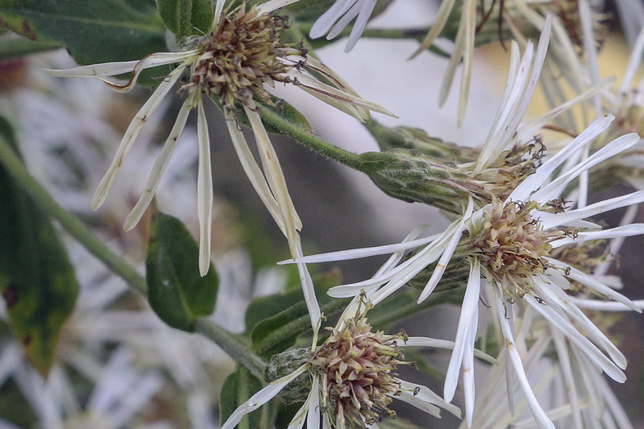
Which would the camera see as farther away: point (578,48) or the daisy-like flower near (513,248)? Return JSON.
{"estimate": "point (578,48)"}
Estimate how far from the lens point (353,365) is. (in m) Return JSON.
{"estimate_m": 0.142}
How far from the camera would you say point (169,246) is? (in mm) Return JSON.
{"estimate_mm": 156}
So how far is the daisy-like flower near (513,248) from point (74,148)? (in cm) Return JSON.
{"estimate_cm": 12.6}
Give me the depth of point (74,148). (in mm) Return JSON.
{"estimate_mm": 252}
